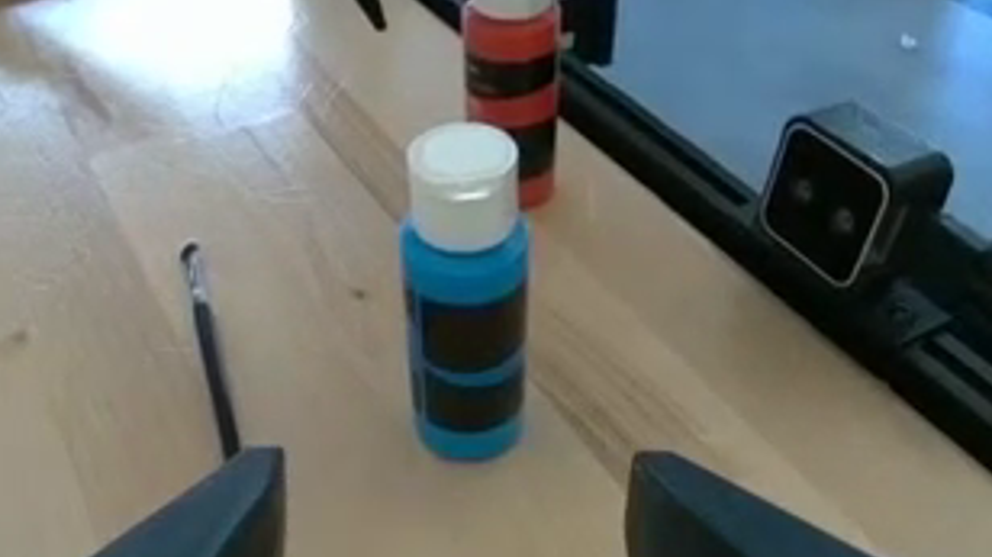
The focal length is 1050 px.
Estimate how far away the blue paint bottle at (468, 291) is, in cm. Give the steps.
Real size ≈ 3.1 cm
Edge pixels: (407, 291), (526, 291)
Size in pixels = 526 - 407 = 119 px
Distance = focal length * real size / size in pixels = 1050 * 3.1 / 119 = 27.4 cm
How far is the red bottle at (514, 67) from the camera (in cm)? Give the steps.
Real size ≈ 3.1 cm
Edge pixels: (468, 67), (558, 67)
Size in pixels = 558 - 468 = 90 px
Distance = focal length * real size / size in pixels = 1050 * 3.1 / 90 = 36.2 cm
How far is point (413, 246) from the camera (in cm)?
27.0
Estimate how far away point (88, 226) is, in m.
0.412
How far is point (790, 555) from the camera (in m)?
0.079
